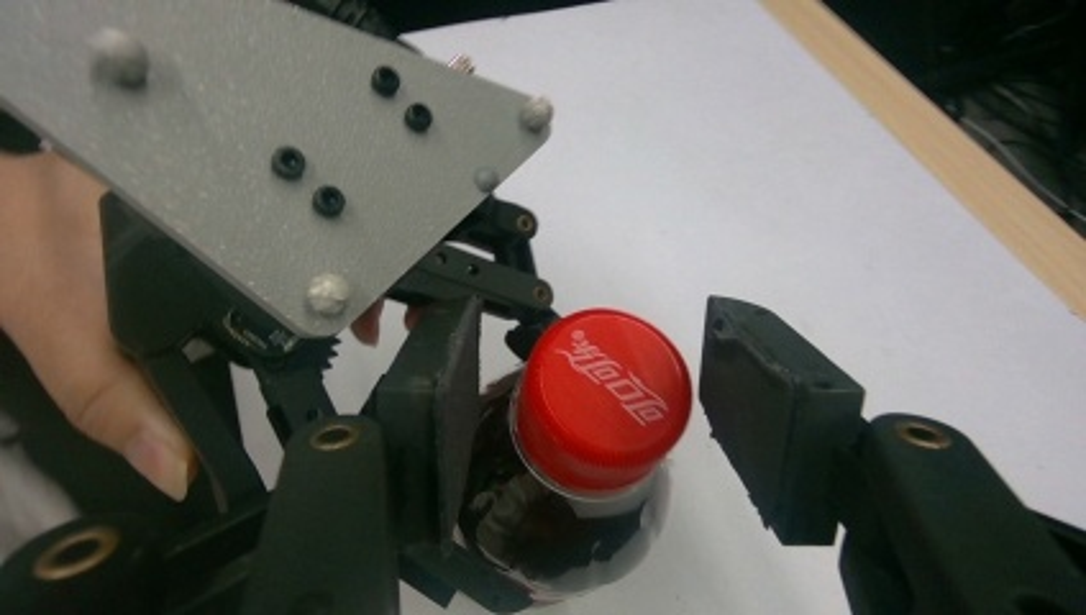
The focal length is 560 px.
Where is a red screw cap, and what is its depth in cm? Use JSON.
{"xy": [603, 398], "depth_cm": 8.4}
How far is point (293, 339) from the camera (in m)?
0.104
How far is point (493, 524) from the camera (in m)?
0.130
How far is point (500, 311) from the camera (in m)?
0.169
